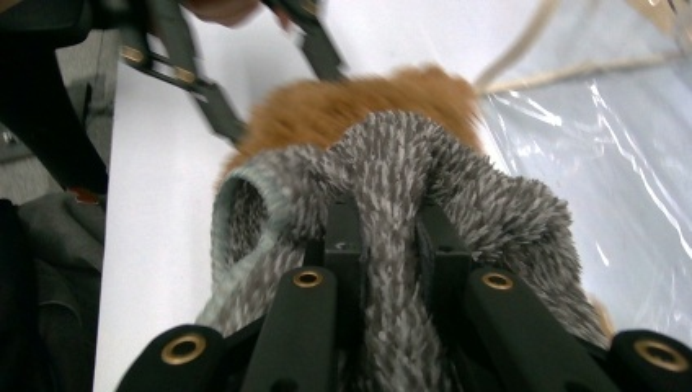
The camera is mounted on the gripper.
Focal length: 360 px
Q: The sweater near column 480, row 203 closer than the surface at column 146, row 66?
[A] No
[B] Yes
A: B
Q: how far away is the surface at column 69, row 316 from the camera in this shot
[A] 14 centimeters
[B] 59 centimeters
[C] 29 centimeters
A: C
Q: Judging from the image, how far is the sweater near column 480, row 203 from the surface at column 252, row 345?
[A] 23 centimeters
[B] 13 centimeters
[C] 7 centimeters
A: C
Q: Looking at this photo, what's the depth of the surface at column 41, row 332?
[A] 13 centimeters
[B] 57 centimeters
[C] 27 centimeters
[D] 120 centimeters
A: C
